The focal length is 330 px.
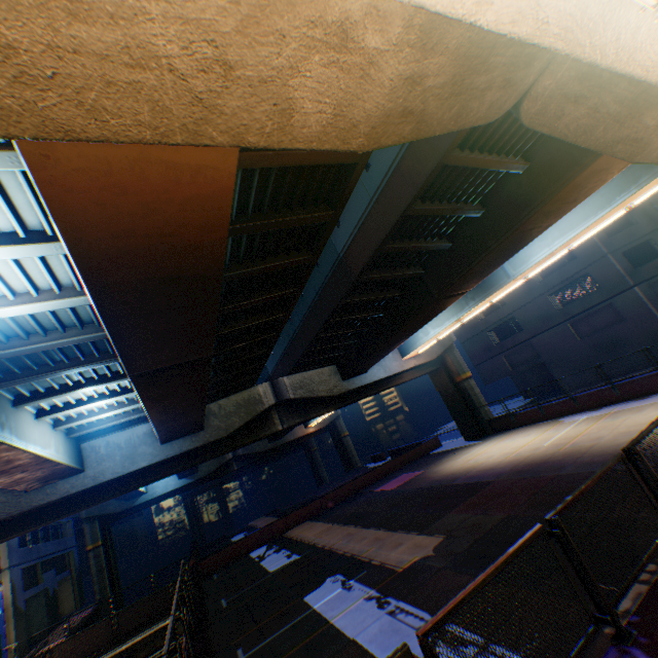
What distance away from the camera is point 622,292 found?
25.2 m

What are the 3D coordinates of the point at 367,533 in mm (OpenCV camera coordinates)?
(1750, 9261, 14930)

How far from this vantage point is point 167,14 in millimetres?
2035

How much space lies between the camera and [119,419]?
50.2 ft

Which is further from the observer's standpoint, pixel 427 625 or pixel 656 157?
pixel 656 157

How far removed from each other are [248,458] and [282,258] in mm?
40120

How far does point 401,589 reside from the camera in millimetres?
8844

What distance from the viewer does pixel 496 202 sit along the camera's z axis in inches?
418

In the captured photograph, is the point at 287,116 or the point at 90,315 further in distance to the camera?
the point at 90,315

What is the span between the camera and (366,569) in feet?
36.6

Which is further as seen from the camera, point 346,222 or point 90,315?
point 346,222

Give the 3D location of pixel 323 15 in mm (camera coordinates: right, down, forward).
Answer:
(-41, -2256, 2371)

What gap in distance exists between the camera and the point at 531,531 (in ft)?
13.5

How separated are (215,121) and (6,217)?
487 cm

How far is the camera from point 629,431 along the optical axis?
1286 centimetres

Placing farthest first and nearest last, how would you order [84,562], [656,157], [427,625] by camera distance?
1. [84,562]
2. [656,157]
3. [427,625]

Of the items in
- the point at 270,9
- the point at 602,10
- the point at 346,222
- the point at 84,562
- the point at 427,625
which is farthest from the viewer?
the point at 84,562

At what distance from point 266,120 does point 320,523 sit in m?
23.2

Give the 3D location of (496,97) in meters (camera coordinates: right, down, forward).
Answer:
(2.38, -3.31, 4.70)

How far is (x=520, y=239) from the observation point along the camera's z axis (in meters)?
11.2

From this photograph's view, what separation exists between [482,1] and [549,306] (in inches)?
1326

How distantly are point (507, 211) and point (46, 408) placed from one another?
55.4ft

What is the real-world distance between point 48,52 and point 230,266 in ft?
22.3
